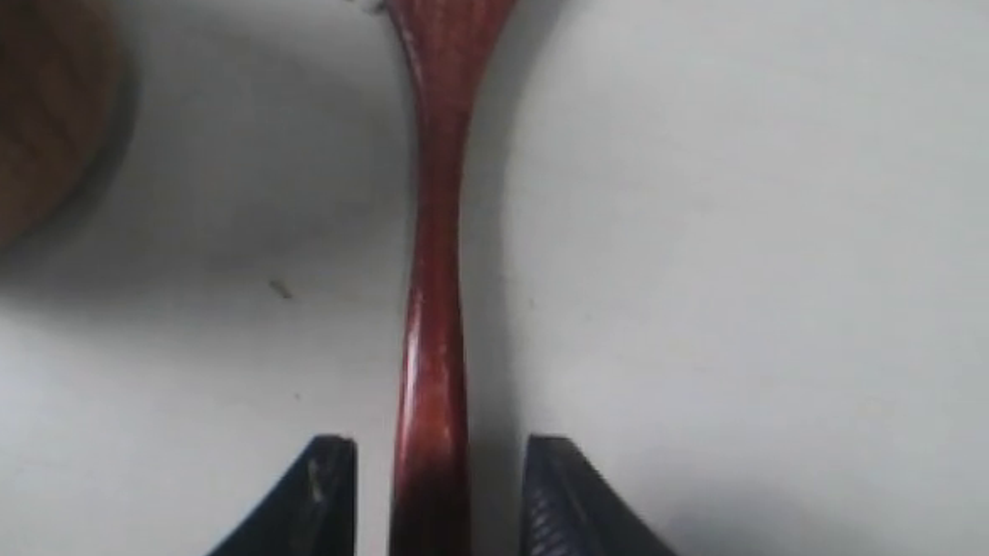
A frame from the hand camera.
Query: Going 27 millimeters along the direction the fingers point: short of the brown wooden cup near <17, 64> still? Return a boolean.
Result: False
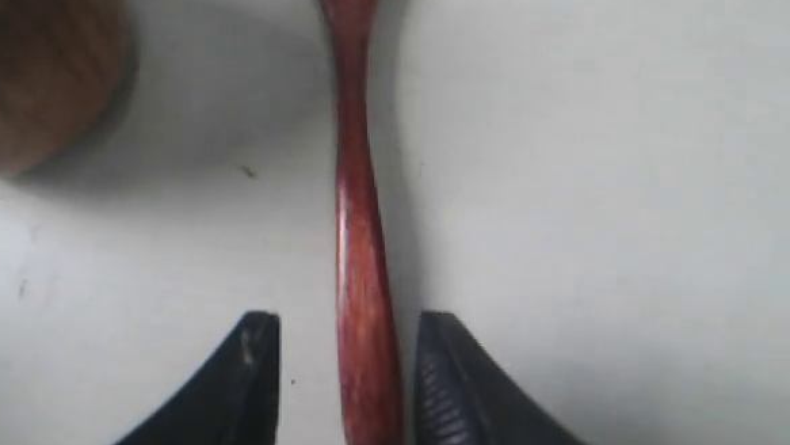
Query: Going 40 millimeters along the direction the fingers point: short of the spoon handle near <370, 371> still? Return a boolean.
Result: False
